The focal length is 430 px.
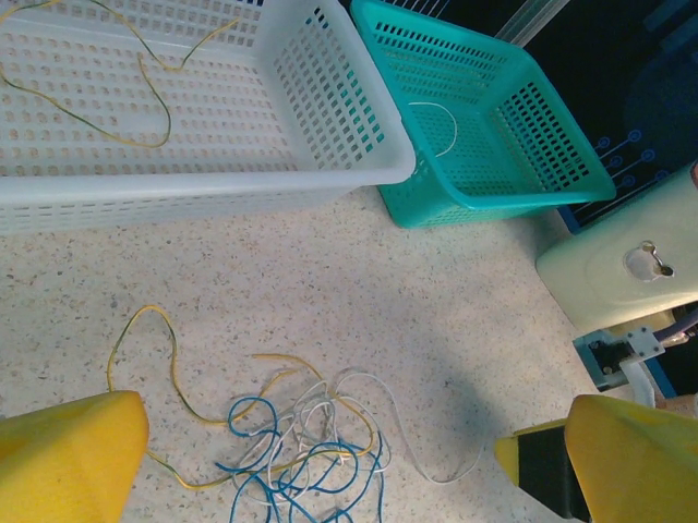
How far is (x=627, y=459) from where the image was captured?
74mm

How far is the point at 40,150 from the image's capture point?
0.980ft

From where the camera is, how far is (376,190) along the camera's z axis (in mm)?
475

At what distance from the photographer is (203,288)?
0.323 metres

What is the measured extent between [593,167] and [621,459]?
0.594 meters

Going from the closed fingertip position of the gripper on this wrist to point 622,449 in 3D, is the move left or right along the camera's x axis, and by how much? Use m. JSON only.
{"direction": "right", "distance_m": 0.048}

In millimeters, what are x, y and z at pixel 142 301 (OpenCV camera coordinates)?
(-145, 28, 296)

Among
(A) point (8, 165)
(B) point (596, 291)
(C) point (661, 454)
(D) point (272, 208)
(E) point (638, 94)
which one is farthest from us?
(E) point (638, 94)

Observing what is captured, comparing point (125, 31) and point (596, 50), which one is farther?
point (596, 50)

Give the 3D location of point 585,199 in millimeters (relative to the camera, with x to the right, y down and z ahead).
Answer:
(277, -72, 495)

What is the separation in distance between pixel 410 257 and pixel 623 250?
9.77 inches

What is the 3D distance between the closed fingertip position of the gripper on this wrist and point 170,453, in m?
0.222

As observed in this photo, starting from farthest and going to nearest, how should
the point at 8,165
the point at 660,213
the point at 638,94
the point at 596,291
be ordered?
the point at 638,94, the point at 596,291, the point at 660,213, the point at 8,165

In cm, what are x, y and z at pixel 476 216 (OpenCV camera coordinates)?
(14.6, -5.1, 48.6)

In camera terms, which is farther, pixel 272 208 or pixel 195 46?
pixel 195 46

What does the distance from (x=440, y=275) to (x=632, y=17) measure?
1.696ft

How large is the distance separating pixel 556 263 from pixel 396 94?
31.8 centimetres

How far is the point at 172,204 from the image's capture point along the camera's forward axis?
281 mm

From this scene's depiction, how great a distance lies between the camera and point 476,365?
431 millimetres

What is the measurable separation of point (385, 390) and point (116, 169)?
279 mm

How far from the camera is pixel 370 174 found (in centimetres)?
31.2

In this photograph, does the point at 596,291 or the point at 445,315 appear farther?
the point at 596,291

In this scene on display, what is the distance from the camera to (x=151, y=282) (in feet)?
0.999

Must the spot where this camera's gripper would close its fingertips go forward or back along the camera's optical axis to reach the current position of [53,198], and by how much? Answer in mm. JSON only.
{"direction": "forward", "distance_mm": 102}

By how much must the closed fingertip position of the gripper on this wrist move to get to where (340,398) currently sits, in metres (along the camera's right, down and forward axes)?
(-0.008, 0.075, 0.245)

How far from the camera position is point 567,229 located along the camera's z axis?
66.5 cm

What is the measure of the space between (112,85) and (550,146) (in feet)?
1.821
